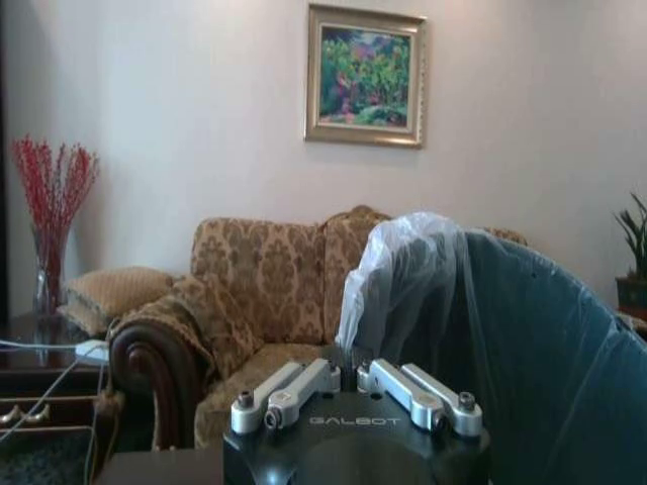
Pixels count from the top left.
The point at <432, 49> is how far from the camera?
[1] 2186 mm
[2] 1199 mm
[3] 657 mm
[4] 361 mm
1
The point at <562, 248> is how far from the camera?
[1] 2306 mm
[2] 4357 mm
1
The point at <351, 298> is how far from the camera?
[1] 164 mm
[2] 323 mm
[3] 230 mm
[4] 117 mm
3
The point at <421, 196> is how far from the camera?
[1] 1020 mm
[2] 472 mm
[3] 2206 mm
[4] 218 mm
3
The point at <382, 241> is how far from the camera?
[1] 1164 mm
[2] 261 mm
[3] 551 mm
2
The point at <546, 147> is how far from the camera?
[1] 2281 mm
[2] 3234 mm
1
